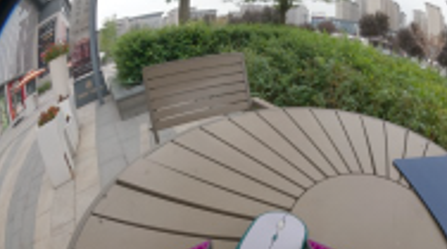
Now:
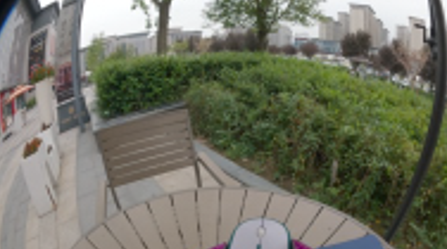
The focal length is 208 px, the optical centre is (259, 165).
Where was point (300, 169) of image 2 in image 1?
hidden
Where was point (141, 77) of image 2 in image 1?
[167, 44]
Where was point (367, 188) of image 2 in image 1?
hidden
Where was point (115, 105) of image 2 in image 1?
[139, 72]
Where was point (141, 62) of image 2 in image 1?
[166, 30]
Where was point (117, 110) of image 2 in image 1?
[141, 77]
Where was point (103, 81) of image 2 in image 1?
[127, 49]
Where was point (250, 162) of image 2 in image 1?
hidden
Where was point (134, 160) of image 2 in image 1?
[184, 100]
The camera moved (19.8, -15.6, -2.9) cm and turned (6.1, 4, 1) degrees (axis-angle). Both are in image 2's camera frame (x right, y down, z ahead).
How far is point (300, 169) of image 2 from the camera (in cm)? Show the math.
Same point in image 1: hidden, so can't triangulate
Depth by eye ≈ 172.4 cm
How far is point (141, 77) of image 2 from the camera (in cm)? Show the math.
Same point in image 1: (167, 44)
Lens distortion: too large to triangulate
Depth by eye ≈ 249.7 cm
